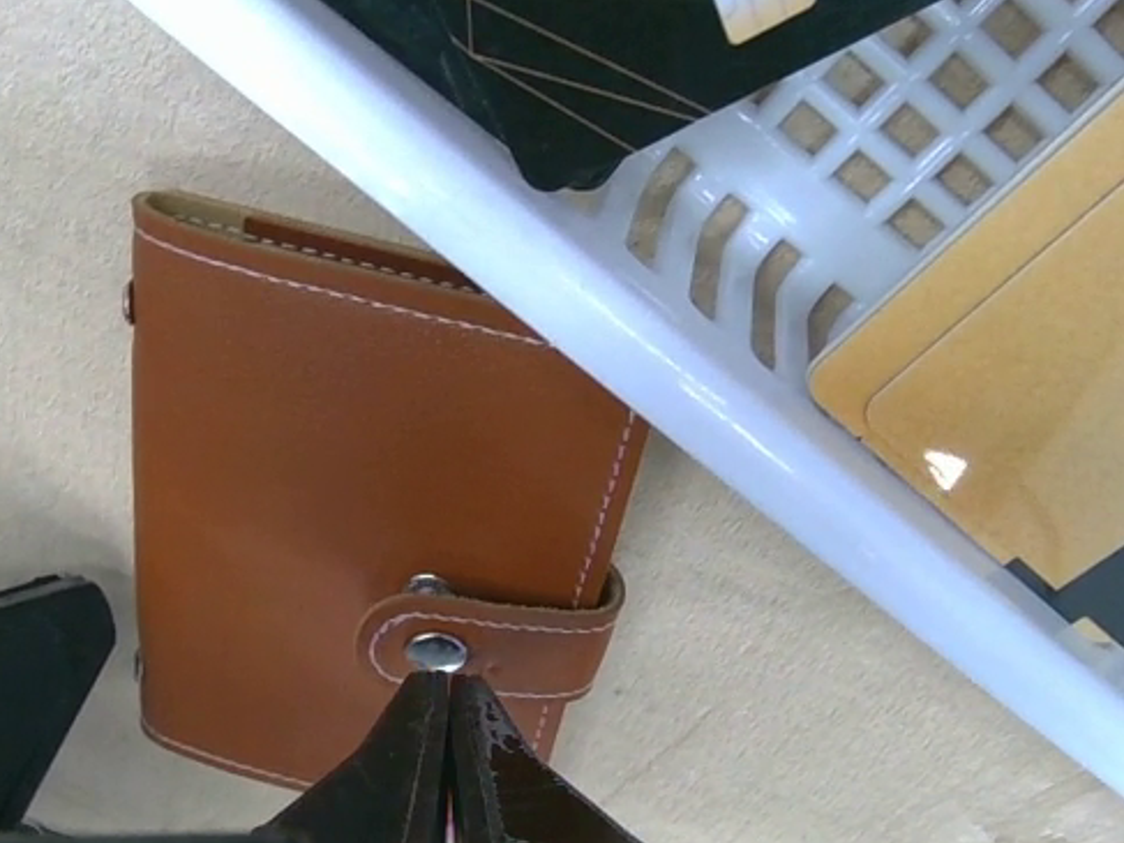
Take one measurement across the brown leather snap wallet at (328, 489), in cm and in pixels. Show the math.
True size ≈ 7.7 cm
Opposite edges: (137, 489), (628, 489)
Size in pixels = 628 - 137 = 491 px
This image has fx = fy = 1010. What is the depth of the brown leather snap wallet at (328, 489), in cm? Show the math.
Depth = focal length × true size / size in pixels = 1010 × 7.7 / 491 = 15.8 cm
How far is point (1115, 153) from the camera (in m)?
0.10
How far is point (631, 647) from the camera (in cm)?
17.9
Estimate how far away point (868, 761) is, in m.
0.18
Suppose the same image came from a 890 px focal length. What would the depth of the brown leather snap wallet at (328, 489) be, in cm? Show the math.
Depth = focal length × true size / size in pixels = 890 × 7.7 / 491 = 14.0 cm
